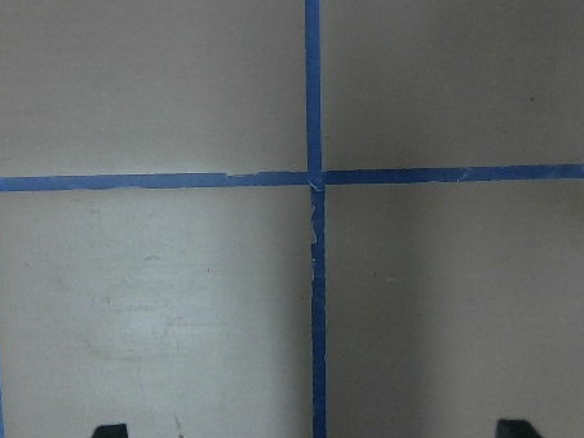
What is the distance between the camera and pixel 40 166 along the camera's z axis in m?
0.415

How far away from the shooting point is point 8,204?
0.418 m

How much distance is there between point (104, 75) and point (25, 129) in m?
0.068

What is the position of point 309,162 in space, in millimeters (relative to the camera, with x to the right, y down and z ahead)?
(12, -40, 421)

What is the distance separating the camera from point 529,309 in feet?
1.446

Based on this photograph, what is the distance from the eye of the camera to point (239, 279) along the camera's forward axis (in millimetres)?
431

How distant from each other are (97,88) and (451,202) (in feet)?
0.854

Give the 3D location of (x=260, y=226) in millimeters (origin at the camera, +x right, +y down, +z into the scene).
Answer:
(-23, 6, 426)

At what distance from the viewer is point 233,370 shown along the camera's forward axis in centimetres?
44.1

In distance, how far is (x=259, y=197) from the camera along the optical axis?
423mm

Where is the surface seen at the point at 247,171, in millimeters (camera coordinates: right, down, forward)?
(-32, -34, 421)

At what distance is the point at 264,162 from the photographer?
0.420 meters

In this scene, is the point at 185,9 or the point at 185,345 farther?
the point at 185,345

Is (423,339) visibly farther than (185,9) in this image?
Yes

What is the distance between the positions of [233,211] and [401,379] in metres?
0.175

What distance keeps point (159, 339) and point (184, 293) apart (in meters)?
0.039

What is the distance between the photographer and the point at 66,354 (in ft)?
1.428

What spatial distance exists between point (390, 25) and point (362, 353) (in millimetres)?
233

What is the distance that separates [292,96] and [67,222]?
183 millimetres

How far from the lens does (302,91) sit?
41.4 cm
